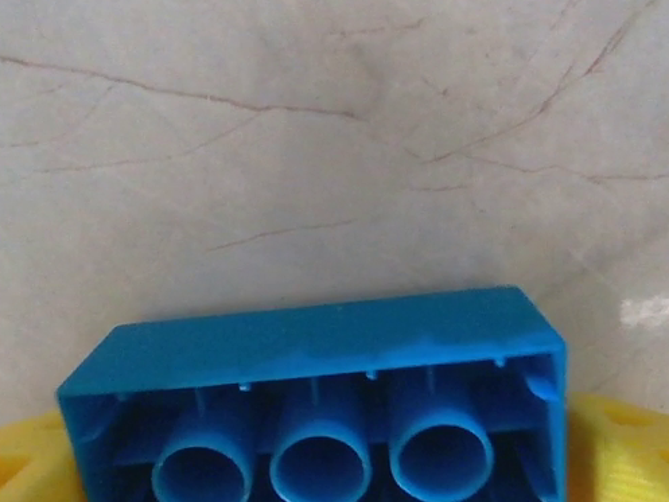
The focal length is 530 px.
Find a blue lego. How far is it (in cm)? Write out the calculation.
Location: (395, 420)
Endpoints: (63, 414), (564, 414)
Size in the image = 564 - 63 = 501 px
True size ≈ 6.7 cm
Depth = focal length × true size / size in the image = 530 × 6.7 / 501 = 7.1 cm
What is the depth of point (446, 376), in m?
0.075
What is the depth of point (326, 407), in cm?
7.2
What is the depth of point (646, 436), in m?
0.072
